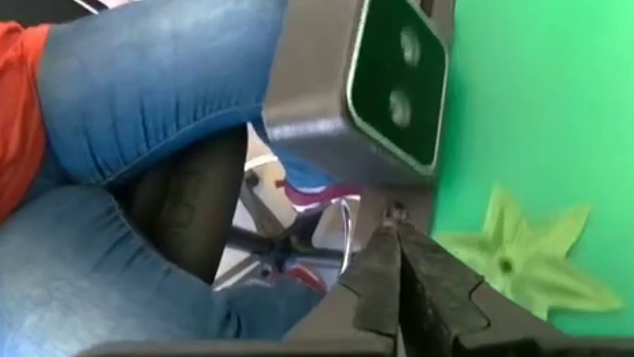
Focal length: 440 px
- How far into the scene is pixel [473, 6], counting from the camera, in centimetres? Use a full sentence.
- Pixel [473, 6] is at a depth of 14.6 centimetres.
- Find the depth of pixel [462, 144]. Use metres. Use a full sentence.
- In this image, the depth of pixel [462, 144] is roughly 0.133 metres.
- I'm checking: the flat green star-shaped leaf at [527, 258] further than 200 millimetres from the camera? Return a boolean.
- False
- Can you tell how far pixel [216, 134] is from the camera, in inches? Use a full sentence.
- In camera coordinates, pixel [216, 134] has a depth of 22.1 inches.
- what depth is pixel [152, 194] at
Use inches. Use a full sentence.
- From where the picture was taken, pixel [152, 194] is about 22.5 inches away.
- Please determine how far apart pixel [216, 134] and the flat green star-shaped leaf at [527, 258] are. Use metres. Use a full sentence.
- The straight-line distance between pixel [216, 134] and the flat green star-shaped leaf at [527, 258] is 0.491 metres.
